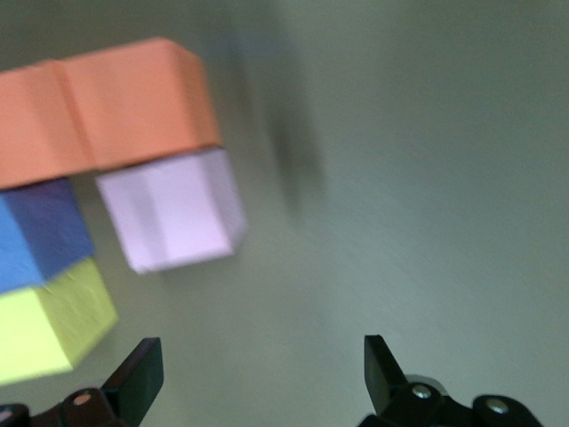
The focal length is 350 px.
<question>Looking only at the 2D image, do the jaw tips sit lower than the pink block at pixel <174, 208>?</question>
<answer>yes</answer>
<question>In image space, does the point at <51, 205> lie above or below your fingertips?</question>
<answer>above</answer>
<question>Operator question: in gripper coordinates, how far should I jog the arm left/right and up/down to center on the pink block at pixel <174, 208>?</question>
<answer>5.6 centimetres left, 5.8 centimetres up</answer>
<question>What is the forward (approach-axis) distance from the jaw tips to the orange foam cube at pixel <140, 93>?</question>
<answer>4.1 centimetres</answer>
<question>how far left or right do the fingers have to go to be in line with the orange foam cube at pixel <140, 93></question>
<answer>7.0 centimetres left</answer>
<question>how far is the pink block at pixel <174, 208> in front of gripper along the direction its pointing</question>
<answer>5.0 centimetres</answer>
